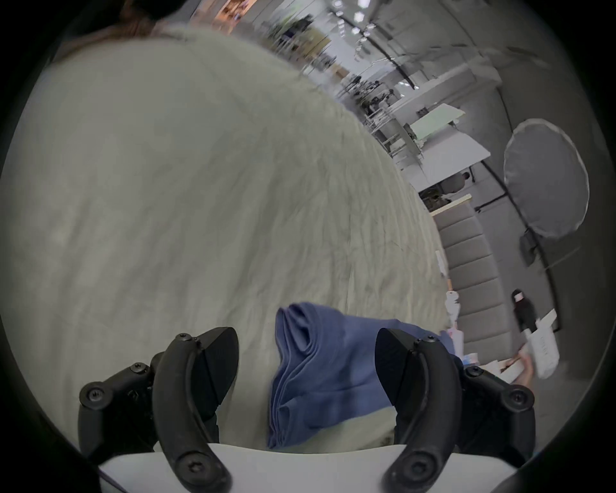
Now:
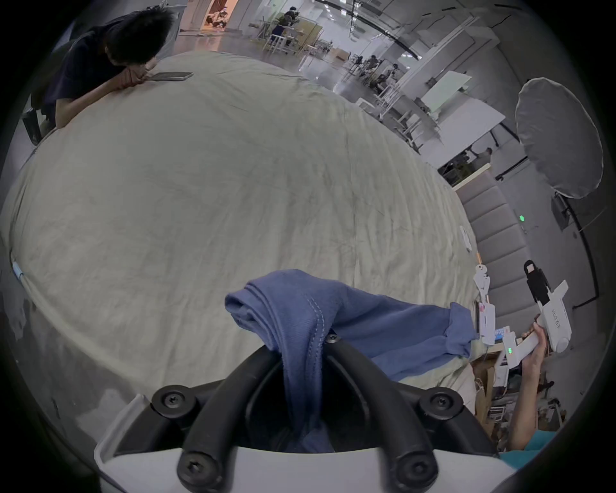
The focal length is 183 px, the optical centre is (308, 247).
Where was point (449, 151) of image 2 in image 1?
[427, 180]
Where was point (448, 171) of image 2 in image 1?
[423, 198]
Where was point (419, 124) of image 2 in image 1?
[403, 149]
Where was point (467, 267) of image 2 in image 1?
[441, 292]
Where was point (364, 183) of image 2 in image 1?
[359, 184]
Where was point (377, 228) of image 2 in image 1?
[371, 237]
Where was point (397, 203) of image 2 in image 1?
[388, 214]
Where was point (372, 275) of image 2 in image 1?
[366, 292]
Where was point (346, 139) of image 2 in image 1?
[343, 137]
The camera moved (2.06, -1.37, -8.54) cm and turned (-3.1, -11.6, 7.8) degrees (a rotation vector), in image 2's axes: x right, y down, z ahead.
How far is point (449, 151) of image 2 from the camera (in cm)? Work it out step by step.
In image 1: (427, 180)
Lens distortion: too large to triangulate
Depth ≈ 207.1 cm
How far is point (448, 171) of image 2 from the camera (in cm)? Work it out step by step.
In image 1: (423, 198)
Lens distortion: too large to triangulate
Depth ≈ 305.2 cm
